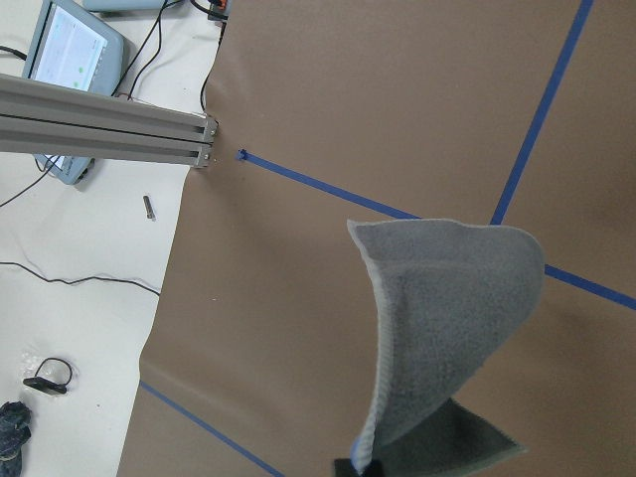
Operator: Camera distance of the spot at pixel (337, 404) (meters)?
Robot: about 0.583 meters
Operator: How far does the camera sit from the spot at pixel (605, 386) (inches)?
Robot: about 17.9 inches
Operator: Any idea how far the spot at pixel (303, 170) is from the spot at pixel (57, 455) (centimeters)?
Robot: about 90.5 centimeters
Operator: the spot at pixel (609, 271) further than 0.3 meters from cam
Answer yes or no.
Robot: yes
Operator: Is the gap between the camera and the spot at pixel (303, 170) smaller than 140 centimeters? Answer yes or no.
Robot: yes
